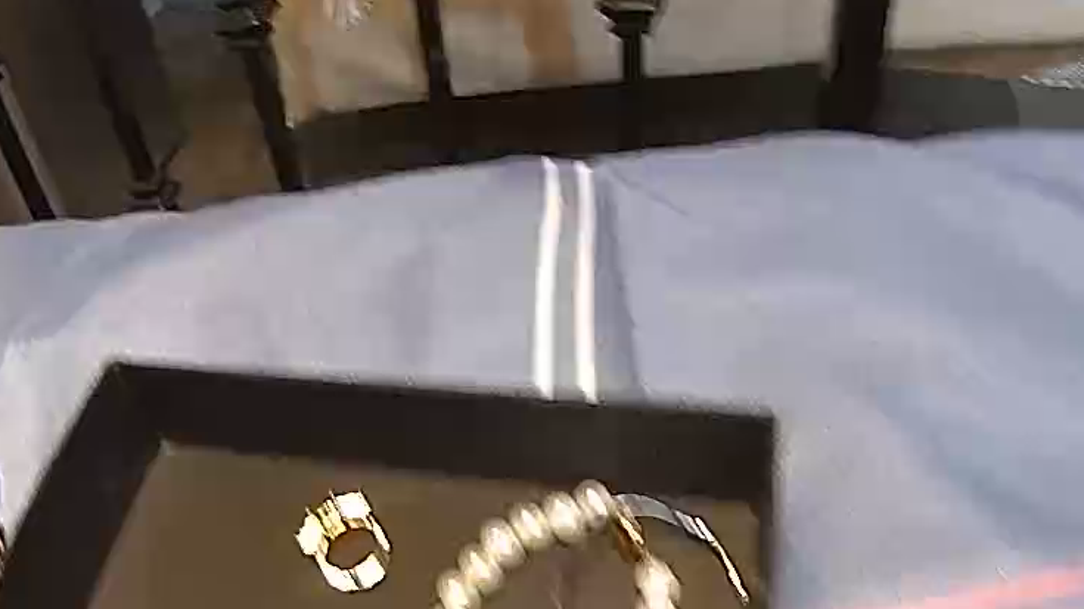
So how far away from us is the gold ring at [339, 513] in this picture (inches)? 9.7 inches.
